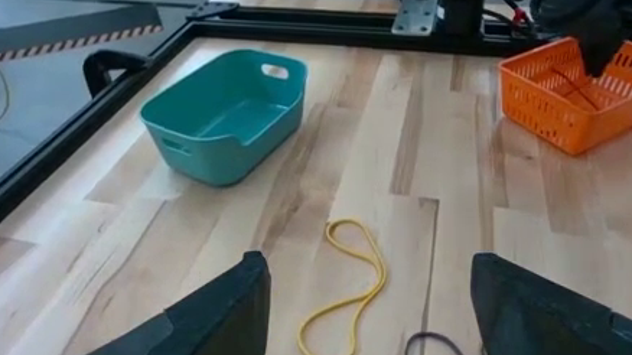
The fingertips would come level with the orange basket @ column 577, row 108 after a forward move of 11.9 in.
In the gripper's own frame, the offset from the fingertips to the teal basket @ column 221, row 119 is 5.0 in left, 1.7 in down and 15.7 in forward.
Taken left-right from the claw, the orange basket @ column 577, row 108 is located 7.9 in right.
